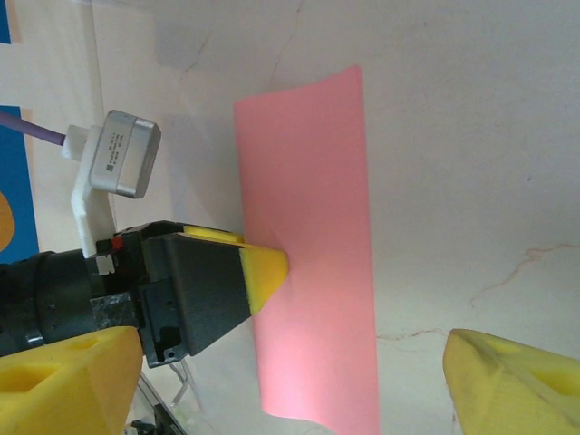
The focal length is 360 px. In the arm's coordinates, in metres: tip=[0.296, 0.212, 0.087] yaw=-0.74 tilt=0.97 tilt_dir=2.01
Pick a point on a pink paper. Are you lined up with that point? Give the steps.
Pink paper: at (301, 136)
Spot straight below the gripper: (449, 287)
Gap right in the picture ≈ -0.091 m
Gap up in the picture ≈ 0.062 m
Picture right, in the arm's axes = (cos(yaw), sin(yaw)) = (cos(-0.74), sin(-0.74)) = (0.738, -0.674)
Picture up, in the arm's axes = (-sin(yaw), cos(yaw)) = (0.674, 0.738)
Move = gap right · picture right + gap up · picture up = -0.091 · (0.738, -0.674) + 0.062 · (0.674, 0.738) = (-0.025, 0.107) m
Target = tip + move = (0.296, 0.212) + (-0.025, 0.107) = (0.271, 0.319) m
Distance to move = √((-0.025)² + 0.107²) = 0.110 m
Lined up (within 0.02 m)? 0.110 ≥ 0.02, so no
